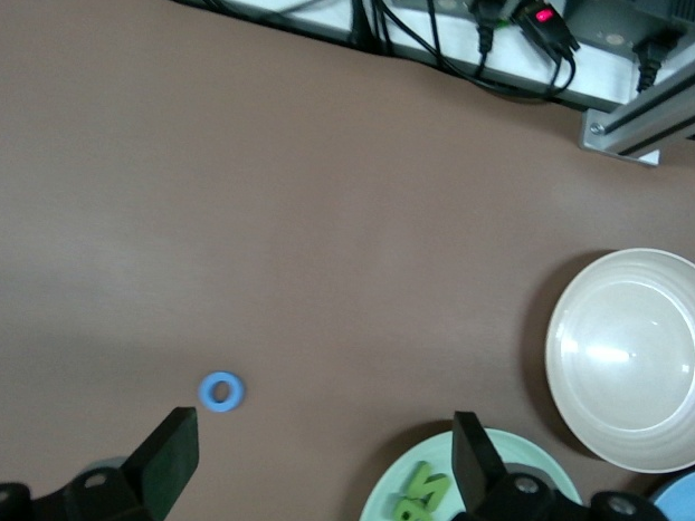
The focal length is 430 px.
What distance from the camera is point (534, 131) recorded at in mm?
421

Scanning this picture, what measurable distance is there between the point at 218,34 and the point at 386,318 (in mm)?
301

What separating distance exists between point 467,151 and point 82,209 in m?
0.35

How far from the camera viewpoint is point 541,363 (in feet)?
1.28

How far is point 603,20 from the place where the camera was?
1.366 feet

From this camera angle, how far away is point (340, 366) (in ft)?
1.22

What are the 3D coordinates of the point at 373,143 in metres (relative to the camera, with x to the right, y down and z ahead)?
(0.024, -0.108, 0.402)

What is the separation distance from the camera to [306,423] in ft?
1.19

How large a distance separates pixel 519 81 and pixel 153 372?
1.444 feet

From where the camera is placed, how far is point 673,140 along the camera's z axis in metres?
0.38

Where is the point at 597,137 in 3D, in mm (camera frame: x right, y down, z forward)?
(245, -121, 421)

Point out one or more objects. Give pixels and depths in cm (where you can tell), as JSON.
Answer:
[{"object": "blue ring-shaped letter", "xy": [222, 391]}, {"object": "green plate", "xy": [516, 446], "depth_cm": 35.7}]

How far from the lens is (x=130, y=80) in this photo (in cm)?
38.5

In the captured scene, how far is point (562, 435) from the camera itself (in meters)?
0.39

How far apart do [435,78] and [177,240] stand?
28.3 centimetres

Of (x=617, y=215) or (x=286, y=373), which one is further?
(x=617, y=215)

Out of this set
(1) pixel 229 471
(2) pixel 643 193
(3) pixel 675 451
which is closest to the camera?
(1) pixel 229 471

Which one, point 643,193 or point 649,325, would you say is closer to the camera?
point 649,325
